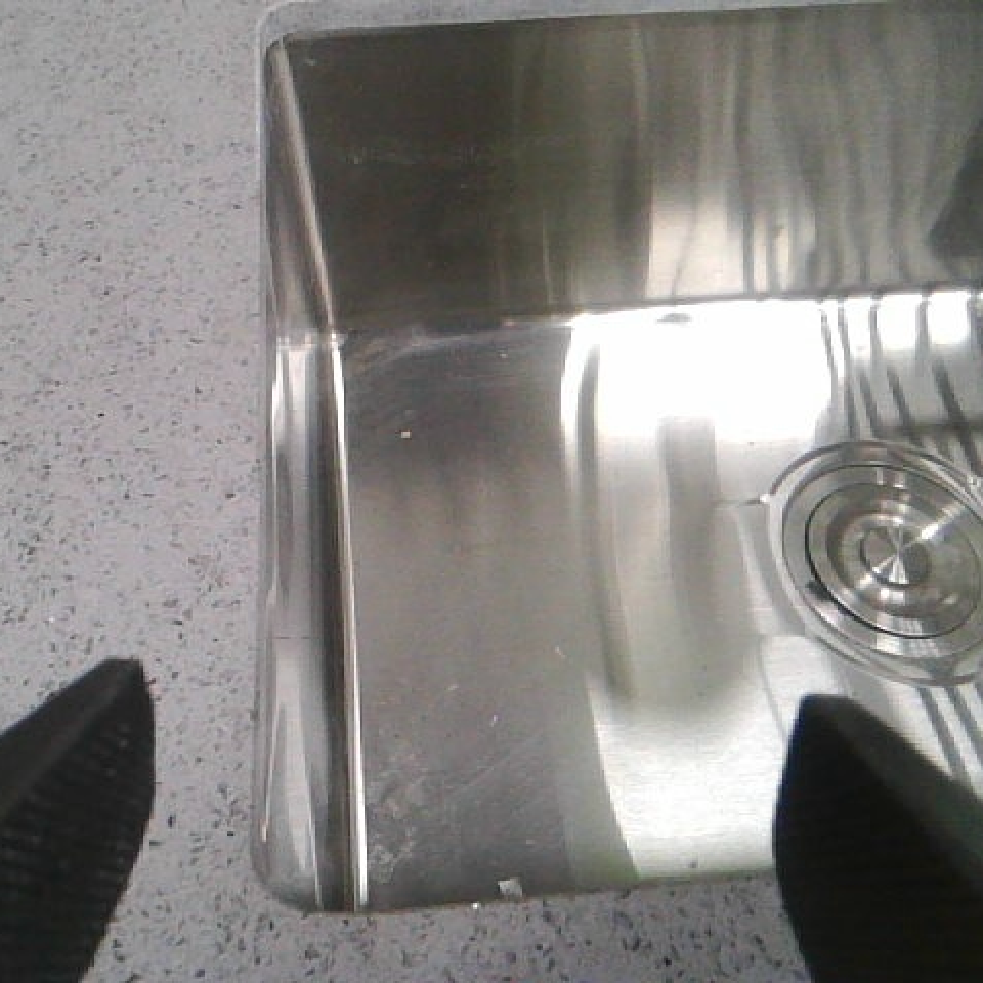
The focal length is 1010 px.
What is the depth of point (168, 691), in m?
0.261
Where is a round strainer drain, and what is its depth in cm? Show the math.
Location: (898, 568)
Edge pixels: (854, 445), (934, 683)
Size in pixels = sqrt((934 - 854)**2 + (683 - 445)**2) = 251 px
Actual size ~ 12.8 cm
Distance = focal length * actual size / size in pixels = 1010 * 12.8 / 251 = 51.5 cm
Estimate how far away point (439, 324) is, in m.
0.565
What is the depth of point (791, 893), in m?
0.106
